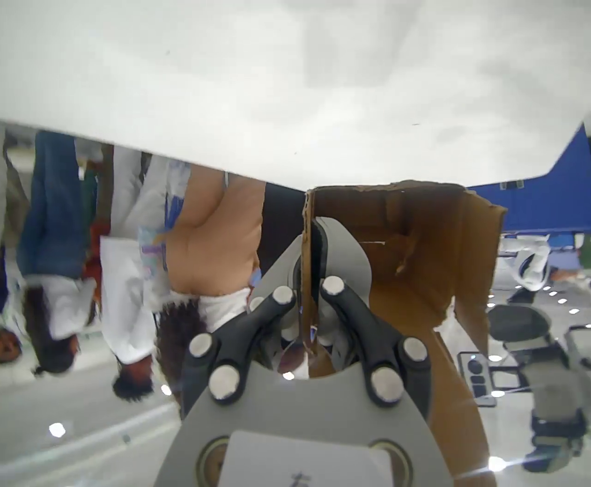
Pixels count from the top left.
Estimate how far from the lens the point at (254, 132) is.
about 33.3 centimetres
dist the point at (254, 132) to the point at (266, 74)?
about 12.1 centimetres
I want to know how far the point at (413, 283) is from the point at (400, 49).
about 20.3 centimetres
Out of the point at (266, 74) and the point at (413, 283), which is closer in?
the point at (413, 283)
